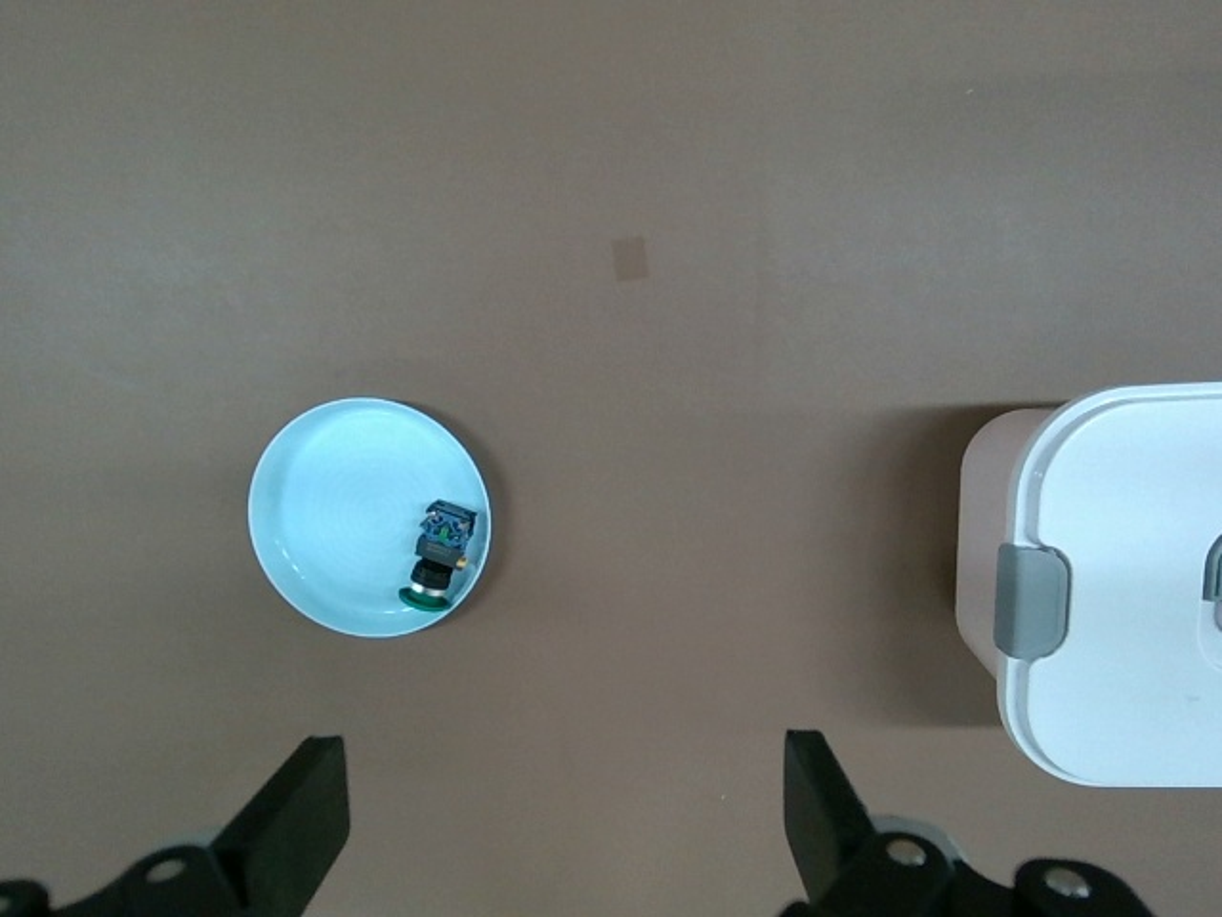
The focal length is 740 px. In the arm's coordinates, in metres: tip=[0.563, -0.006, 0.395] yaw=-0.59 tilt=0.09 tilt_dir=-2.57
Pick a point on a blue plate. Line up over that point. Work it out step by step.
Blue plate: at (350, 476)
Spot straight below the gripper: (621, 460)
Offset right in the image ≈ -0.208 m
Offset up in the image ≈ -0.009 m
Image right, in the arm's axes = (cos(yaw), sin(yaw)) = (cos(-0.59), sin(-0.59)) = (0.831, -0.556)
Image up, in the arm's axes = (-sin(yaw), cos(yaw)) = (0.556, 0.831)
Move = offset right · image right + offset up · image up = -0.208 · (0.831, -0.556) + (-0.009) · (0.556, 0.831) = (-0.178, 0.108) m
Target = tip + move = (0.563, -0.006) + (-0.178, 0.108) = (0.385, 0.102) m
Length of the move = √((-0.178)² + 0.108²) = 0.208 m
Lined up before the move (within 0.02 m)? 0.208 ≥ 0.02, so no
